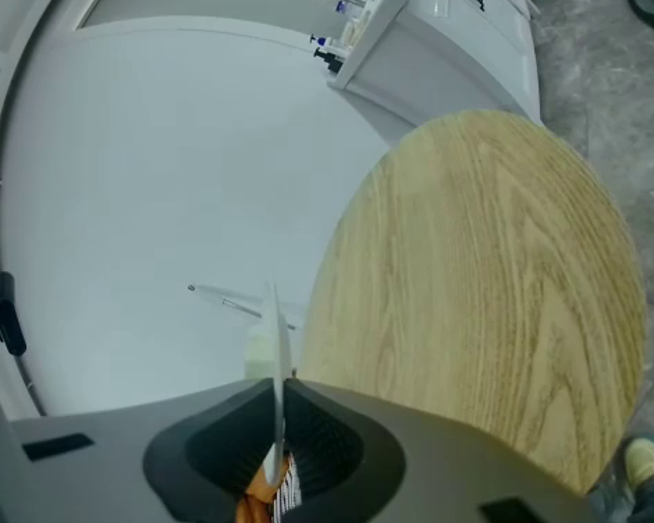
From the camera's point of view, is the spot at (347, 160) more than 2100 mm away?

No

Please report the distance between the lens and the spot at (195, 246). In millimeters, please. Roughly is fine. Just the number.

789

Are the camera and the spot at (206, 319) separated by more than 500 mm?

Yes

